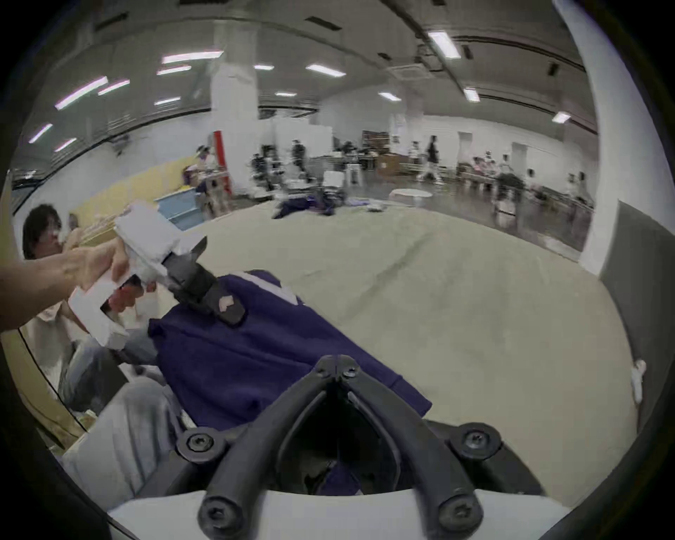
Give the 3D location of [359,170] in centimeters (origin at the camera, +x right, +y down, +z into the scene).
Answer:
(50.9, -229.5, 419.8)

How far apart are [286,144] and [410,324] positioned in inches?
207.65

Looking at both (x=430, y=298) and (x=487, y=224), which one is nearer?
(x=430, y=298)

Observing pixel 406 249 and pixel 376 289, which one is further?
pixel 406 249

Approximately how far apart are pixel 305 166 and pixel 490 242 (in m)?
4.210

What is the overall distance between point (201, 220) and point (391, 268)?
9.912 feet

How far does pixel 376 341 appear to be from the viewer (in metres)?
0.311

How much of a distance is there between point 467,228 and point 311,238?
2.166ft

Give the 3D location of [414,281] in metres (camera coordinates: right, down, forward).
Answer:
(0.178, 0.025, 0.440)

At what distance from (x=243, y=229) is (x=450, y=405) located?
36.02 inches

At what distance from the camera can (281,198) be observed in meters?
1.032

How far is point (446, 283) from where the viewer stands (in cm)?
42.7

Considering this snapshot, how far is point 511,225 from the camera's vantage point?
211.3 cm

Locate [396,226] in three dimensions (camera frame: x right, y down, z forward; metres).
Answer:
(0.229, -0.172, 0.742)

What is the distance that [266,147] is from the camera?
14.136ft

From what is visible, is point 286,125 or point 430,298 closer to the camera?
point 430,298

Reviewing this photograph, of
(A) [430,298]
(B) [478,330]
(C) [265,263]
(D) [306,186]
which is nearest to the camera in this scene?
(B) [478,330]

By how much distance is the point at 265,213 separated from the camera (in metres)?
0.989

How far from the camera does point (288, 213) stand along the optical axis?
0.926 meters

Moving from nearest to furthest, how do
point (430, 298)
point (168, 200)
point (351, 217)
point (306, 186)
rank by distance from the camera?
point (430, 298) < point (351, 217) < point (168, 200) < point (306, 186)

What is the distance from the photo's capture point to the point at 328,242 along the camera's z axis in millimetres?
634

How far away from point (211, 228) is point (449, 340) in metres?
1.086

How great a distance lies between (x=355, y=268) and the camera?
0.496m
